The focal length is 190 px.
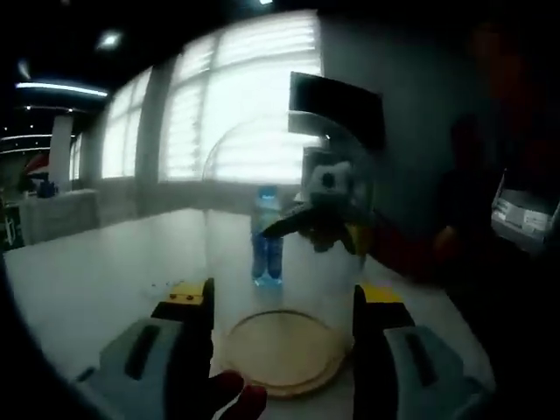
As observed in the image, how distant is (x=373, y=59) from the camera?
3.247 ft

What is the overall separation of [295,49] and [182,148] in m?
1.45

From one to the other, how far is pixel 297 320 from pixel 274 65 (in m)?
1.73

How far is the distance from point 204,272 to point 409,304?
474mm

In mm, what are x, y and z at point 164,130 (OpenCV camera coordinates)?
(-1405, -864, 1677)

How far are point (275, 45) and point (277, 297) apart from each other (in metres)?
1.87

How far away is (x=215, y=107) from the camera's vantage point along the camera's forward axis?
146.3 centimetres

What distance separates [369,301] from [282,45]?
1872mm

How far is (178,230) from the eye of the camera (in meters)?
0.67

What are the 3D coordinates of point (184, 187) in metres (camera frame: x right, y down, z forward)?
(-1.027, -0.182, 1.672)

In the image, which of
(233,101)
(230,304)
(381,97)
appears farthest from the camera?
(233,101)

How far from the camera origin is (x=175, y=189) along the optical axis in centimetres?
171.5

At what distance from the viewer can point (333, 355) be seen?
17.2cm

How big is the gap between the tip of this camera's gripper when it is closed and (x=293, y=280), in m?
0.32

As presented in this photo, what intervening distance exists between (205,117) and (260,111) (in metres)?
0.59

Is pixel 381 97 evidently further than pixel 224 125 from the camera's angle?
No

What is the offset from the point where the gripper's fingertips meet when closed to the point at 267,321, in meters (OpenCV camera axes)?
(-0.025, 0.124, 0.115)

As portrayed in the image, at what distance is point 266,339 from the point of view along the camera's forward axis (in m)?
0.20

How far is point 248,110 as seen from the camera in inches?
54.51

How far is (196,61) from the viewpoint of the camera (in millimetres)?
1453

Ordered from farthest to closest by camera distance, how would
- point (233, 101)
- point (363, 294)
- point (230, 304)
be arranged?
point (233, 101), point (230, 304), point (363, 294)

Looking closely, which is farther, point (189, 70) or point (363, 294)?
point (189, 70)

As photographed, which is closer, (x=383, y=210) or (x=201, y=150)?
(x=383, y=210)

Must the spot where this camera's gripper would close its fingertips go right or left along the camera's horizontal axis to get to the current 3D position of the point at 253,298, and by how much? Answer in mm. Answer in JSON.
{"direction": "left", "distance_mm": 63}

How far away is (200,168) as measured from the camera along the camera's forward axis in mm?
1583

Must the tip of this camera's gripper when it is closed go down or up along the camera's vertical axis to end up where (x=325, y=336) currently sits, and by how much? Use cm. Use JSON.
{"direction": "down", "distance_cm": 13.4}

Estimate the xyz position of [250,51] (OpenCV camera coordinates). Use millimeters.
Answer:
(-335, -1473, 1290)
